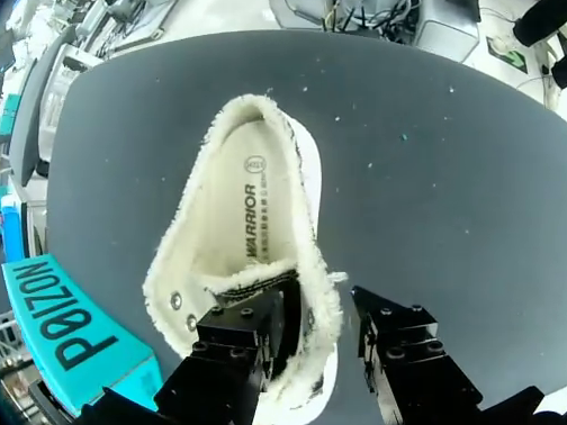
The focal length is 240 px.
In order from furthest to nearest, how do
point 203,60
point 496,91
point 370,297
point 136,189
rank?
point 136,189
point 203,60
point 496,91
point 370,297

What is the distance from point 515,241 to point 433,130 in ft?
0.414

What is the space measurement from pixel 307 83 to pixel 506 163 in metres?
0.186

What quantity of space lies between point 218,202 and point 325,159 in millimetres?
84

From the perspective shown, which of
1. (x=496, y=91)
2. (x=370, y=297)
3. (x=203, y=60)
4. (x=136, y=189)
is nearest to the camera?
(x=370, y=297)

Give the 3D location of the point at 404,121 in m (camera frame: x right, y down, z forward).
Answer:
(0.091, -0.070, 0.155)

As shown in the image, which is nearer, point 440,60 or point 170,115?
point 440,60

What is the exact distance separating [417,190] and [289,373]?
0.490 ft

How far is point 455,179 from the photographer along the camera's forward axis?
0.482ft

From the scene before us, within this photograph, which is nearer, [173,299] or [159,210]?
[173,299]

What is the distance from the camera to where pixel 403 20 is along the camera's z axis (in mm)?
622

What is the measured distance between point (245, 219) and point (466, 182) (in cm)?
17.0

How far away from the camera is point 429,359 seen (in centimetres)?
5.7

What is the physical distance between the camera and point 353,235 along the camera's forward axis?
170 mm

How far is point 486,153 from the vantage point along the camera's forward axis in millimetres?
137

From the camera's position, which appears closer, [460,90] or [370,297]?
[370,297]

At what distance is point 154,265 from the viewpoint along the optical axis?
10.3 centimetres

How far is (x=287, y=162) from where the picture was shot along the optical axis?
12.8 cm

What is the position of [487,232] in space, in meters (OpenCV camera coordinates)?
(0.164, 0.018, 0.140)

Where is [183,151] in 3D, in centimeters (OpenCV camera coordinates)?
(-9.5, -5.6, 20.6)

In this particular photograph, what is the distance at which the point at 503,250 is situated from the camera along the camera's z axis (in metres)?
0.136

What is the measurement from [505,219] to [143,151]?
358mm

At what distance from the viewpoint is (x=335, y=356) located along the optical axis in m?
0.179
